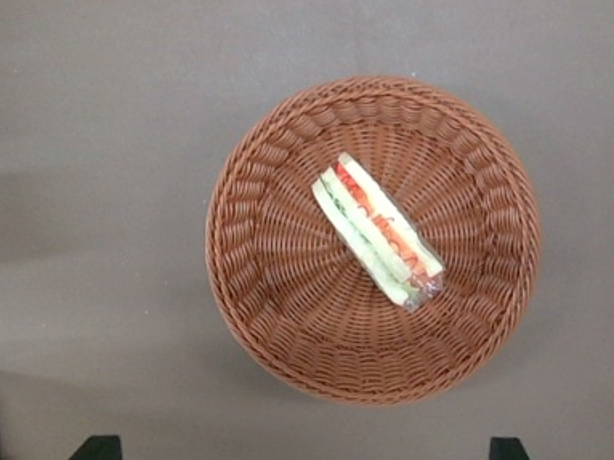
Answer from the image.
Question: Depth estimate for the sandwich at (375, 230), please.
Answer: 495 mm.

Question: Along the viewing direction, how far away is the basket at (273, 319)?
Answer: 590 mm.

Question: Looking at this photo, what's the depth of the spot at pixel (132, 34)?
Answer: 584 mm.

